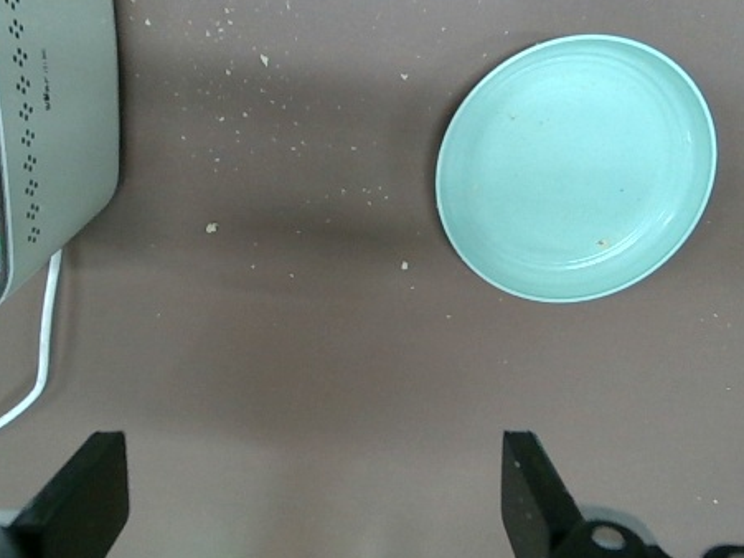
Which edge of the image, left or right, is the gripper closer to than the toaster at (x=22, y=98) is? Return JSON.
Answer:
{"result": "right"}
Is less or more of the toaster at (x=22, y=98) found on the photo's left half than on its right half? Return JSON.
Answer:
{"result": "more"}
